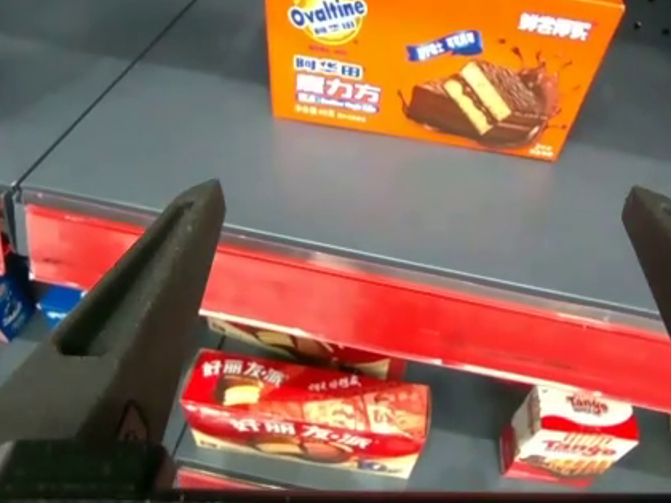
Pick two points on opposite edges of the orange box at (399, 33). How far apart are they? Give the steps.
True size ≈ 17.4 cm
Endpoints: (265, 12), (598, 65)
Size in the image = √((598 - 265)² + (65 - 12)²) = 337 px
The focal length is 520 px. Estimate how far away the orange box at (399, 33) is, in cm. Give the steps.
Depth = focal length · true size / size in the image = 520 · 17.4 / 337 = 26.8 cm
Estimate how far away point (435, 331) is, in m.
0.258
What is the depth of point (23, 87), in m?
0.309
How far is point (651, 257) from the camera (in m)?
0.111
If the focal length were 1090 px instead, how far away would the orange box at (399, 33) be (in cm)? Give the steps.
Depth = focal length · true size / size in the image = 1090 · 17.4 / 337 = 56.3 cm
